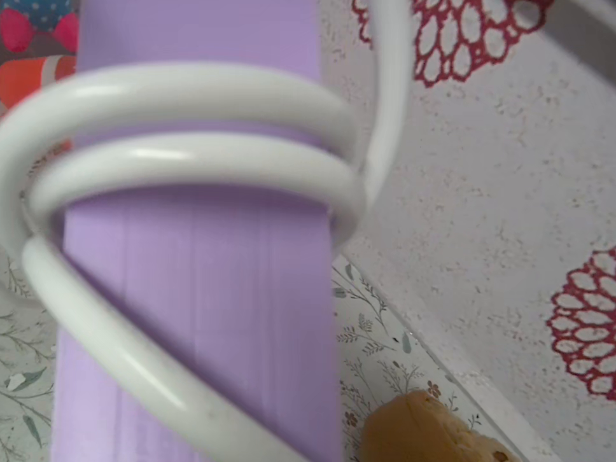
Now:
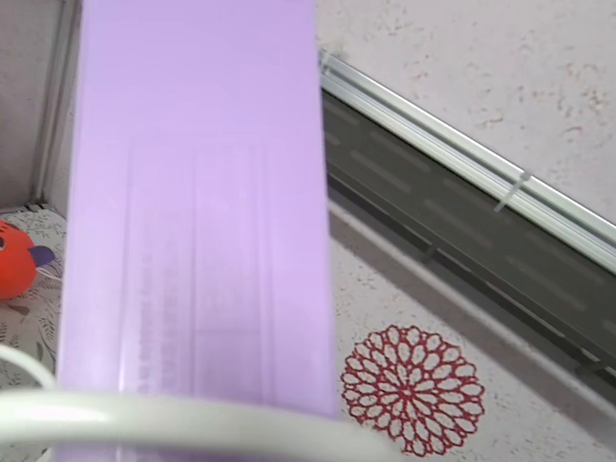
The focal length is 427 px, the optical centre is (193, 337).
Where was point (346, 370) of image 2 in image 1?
[564, 289]
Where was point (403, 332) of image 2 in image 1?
out of view
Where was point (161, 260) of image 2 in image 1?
moved
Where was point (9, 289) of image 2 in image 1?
hidden
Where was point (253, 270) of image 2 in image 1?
moved
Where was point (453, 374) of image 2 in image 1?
out of view
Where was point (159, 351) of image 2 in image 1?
moved
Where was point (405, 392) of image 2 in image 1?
out of view
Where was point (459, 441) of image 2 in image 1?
out of view
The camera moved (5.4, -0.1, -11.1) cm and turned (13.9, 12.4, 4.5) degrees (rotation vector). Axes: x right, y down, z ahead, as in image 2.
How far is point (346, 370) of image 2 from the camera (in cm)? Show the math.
In image 1: (564, 289)
Lens distortion: small
Corrected for the turn = (564, 289) rotated by (-13.9, -12.4, -4.5) degrees = (424, 371)
Disparity in x = 424 - 346 = 78 px
Pixels from centre = 424 - 193 = 231 px
Depth = (focal length * move right - pixels from centre * move ahead) / disparity = (427 * 5.4 - 231 * (-11.1)) / 78 = (2305.8 - (-2564.1)) / 78 = 4869.9 / 78 = 62.4 cm
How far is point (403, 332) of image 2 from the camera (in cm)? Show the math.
In image 1: out of view, so can't triangulate
Depth by eye ~ 55.3 cm
